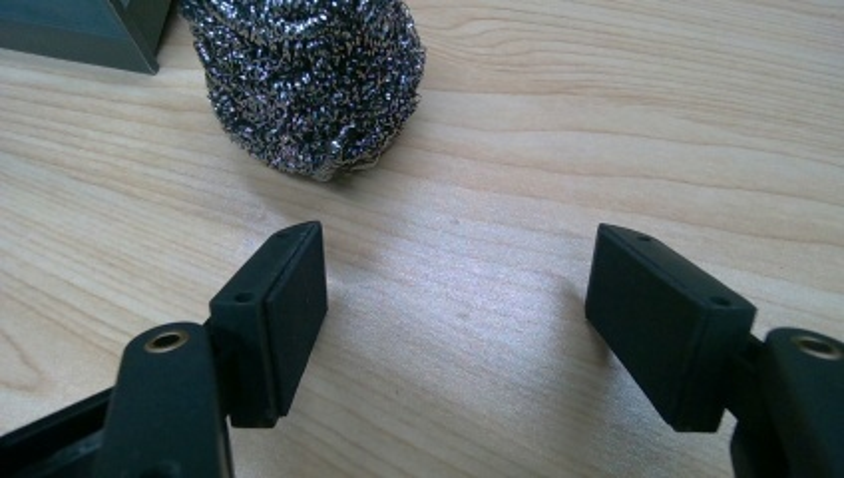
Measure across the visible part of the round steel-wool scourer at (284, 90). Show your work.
Real size ~ 5.1 cm
Opposite edges: (210, 90), (415, 90)
Size in the image = 415 - 210 = 205 px
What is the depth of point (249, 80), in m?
0.10
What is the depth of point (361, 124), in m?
0.10
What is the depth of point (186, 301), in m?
0.11
